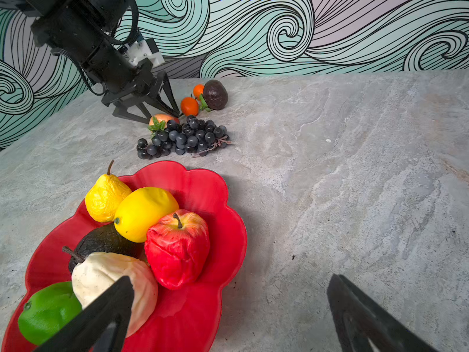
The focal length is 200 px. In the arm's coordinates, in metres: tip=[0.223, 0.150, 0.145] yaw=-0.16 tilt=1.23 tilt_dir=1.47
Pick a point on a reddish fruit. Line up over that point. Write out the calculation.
Reddish fruit: at (178, 242)
Spot straight below the gripper: (249, 332)
Error right in the picture ≈ -0.059 m
Error up in the picture ≈ 0.058 m
Picture right, in the arm's axes = (cos(yaw), sin(yaw)) = (cos(-0.16), sin(-0.16)) = (0.987, -0.159)
Picture up, in the arm's axes = (-sin(yaw), cos(yaw)) = (0.159, 0.987)
Move = error right * picture right + error up * picture up = -0.059 * (0.987, -0.159) + 0.058 * (0.159, 0.987) = (-0.049, 0.067) m
New position = tip + move = (0.223, 0.150) + (-0.049, 0.067) = (0.174, 0.217) m
Length of the move = sqrt((-0.049)^2 + 0.067^2) = 0.083 m
Lined up before moving (within 0.02 m)? 0.083 >= 0.02, so no
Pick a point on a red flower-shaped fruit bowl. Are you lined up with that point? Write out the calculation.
Red flower-shaped fruit bowl: at (180, 326)
Spot straight below the gripper: (249, 332)
Error right in the picture ≈ -0.068 m
Error up in the picture ≈ 0.004 m
Picture right, in the arm's axes = (cos(yaw), sin(yaw)) = (cos(-0.16), sin(-0.16)) = (0.987, -0.159)
Picture up, in the arm's axes = (-sin(yaw), cos(yaw)) = (0.159, 0.987)
Move = error right * picture right + error up * picture up = -0.068 * (0.987, -0.159) + 0.004 * (0.159, 0.987) = (-0.066, 0.015) m
New position = tip + move = (0.223, 0.150) + (-0.066, 0.015) = (0.157, 0.165) m
Length of the move = sqrt((-0.066)^2 + 0.015^2) = 0.068 m
Lined up (within 0.02 m)? 0.068 >= 0.02, so no
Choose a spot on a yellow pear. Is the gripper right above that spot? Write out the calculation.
Yellow pear: at (109, 191)
Spot straight below the gripper: (249, 332)
Error right in the picture ≈ -0.164 m
Error up in the picture ≈ 0.131 m
Picture right, in the arm's axes = (cos(yaw), sin(yaw)) = (cos(-0.16), sin(-0.16)) = (0.987, -0.159)
Picture up, in the arm's axes = (-sin(yaw), cos(yaw)) = (0.159, 0.987)
Move = error right * picture right + error up * picture up = -0.164 * (0.987, -0.159) + 0.131 * (0.159, 0.987) = (-0.141, 0.155) m
New position = tip + move = (0.223, 0.150) + (-0.141, 0.155) = (0.082, 0.305) m
Length of the move = sqrt((-0.141)^2 + 0.155^2) = 0.210 m
Lined up (within 0.02 m)? 0.210 >= 0.02, so no
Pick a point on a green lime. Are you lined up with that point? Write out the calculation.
Green lime: at (53, 306)
Spot straight below the gripper: (249, 332)
Error right in the picture ≈ -0.171 m
Error up in the picture ≈ 0.014 m
Picture right, in the arm's axes = (cos(yaw), sin(yaw)) = (cos(-0.16), sin(-0.16)) = (0.987, -0.159)
Picture up, in the arm's axes = (-sin(yaw), cos(yaw)) = (0.159, 0.987)
Move = error right * picture right + error up * picture up = -0.171 * (0.987, -0.159) + 0.014 * (0.159, 0.987) = (-0.167, 0.041) m
New position = tip + move = (0.223, 0.150) + (-0.167, 0.041) = (0.056, 0.191) m
Length of the move = sqrt((-0.167)^2 + 0.041^2) = 0.172 m
Lined up (within 0.02 m)? 0.172 >= 0.02, so no
